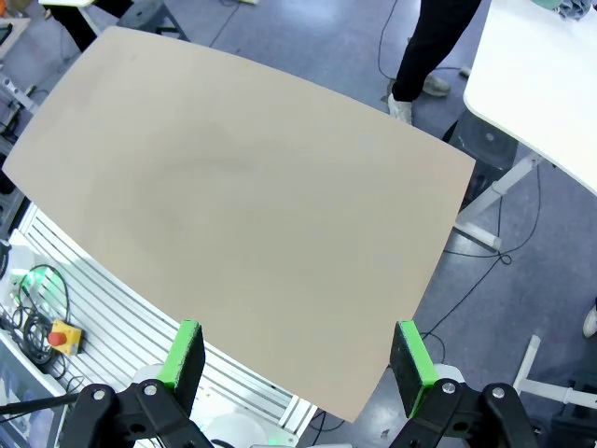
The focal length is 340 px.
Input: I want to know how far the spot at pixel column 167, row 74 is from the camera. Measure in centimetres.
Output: It's about 77.8 cm away.
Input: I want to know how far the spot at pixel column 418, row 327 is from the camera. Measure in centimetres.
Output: It's about 143.9 cm away.
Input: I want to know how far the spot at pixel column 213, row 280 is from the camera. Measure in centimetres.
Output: It's about 63.0 cm away.
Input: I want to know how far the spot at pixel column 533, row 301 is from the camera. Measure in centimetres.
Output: It's about 141.6 cm away.
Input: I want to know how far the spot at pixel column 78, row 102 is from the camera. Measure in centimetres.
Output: It's about 78.3 cm away.
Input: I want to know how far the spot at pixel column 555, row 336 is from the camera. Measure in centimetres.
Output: It's about 135.2 cm away.
